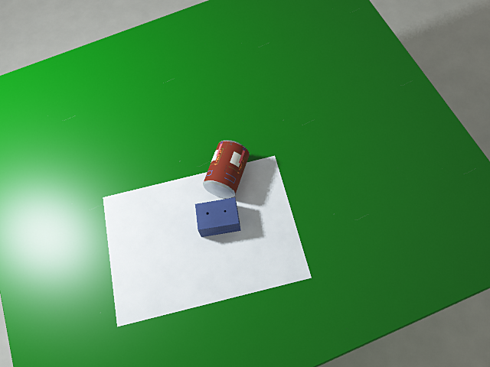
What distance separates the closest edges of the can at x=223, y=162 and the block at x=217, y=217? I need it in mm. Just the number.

10

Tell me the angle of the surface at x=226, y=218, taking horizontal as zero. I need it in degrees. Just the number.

0

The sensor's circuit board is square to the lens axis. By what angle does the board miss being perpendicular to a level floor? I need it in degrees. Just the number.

64

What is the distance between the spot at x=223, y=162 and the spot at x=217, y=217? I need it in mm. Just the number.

118

